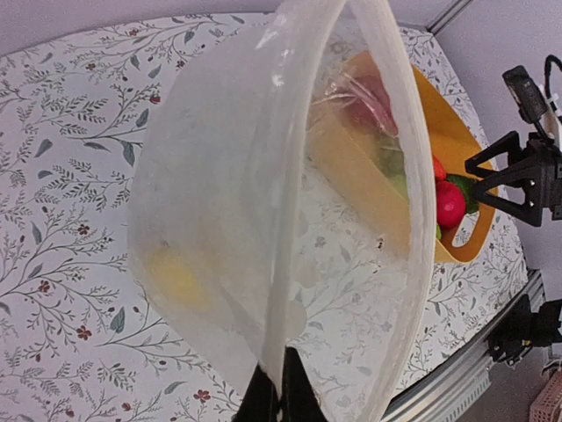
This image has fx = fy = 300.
**Question:** Measure how far pixel (493, 128) and pixel (104, 63) are from each other. Answer in centimetres.
**Answer:** approximately 85.8 cm

**Question:** What distance is pixel (59, 352) from the camera at? Answer in centimetres.
**Answer:** approximately 26.8 cm

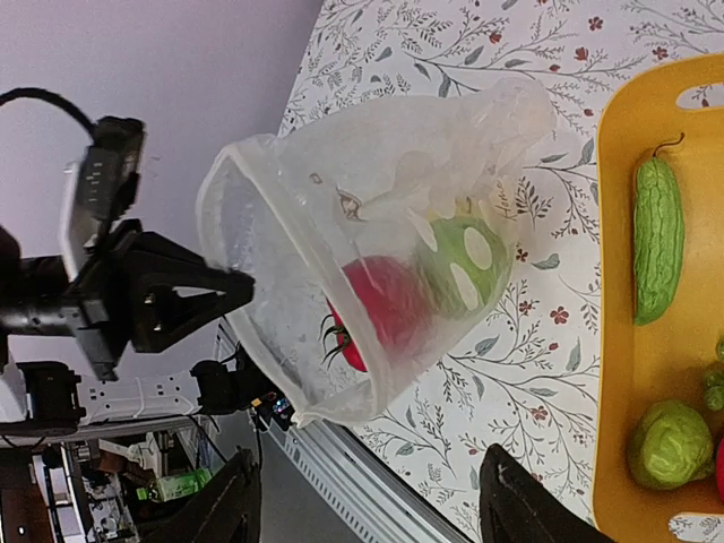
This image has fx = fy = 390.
**Question:** Measure how far the bumpy green gourd at pixel (658, 238) and pixel (194, 485) are from each other. Answer in centimetres.
**Answer:** approximately 107.2 cm

**Question:** What distance is pixel (508, 195) from the camera at? Answer in centimetres.
**Answer:** approximately 35.8 cm

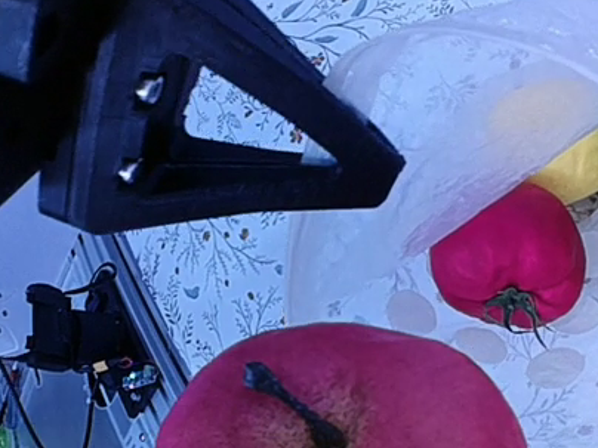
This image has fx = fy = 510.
**Question:** Measure how far pixel (582, 215) and pixel (5, 21) are from each other. Answer in centimetres.
**Answer:** approximately 30.5 cm

**Question:** What distance is pixel (130, 382) from the camera at? Answer in centimetres.
**Answer:** approximately 52.0 cm

